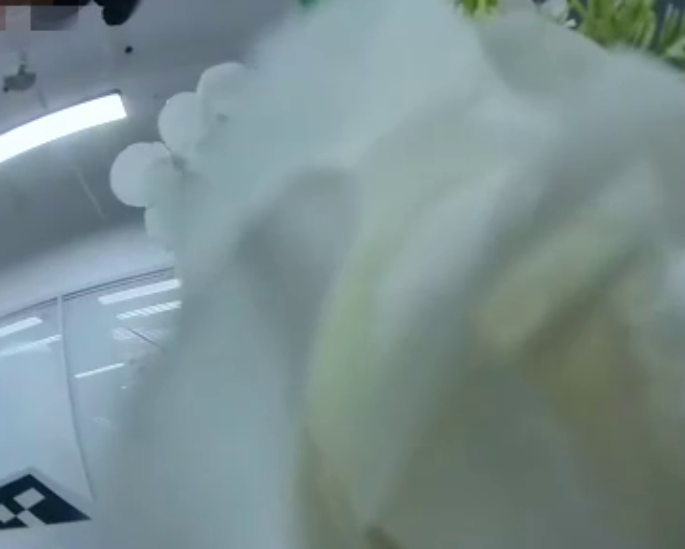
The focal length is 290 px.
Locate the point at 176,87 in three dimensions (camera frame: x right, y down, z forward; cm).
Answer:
(-137.5, -164.4, 213.7)

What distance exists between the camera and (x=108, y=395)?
1750mm

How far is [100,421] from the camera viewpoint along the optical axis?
5.382 feet

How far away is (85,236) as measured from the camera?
2215mm

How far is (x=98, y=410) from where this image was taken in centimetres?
167.3

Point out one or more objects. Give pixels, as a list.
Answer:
- flowers (458, 373)

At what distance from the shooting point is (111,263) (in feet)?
7.186

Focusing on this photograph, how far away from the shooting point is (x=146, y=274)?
2.243m

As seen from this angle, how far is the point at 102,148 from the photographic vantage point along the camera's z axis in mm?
2159

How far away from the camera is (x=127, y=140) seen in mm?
2246
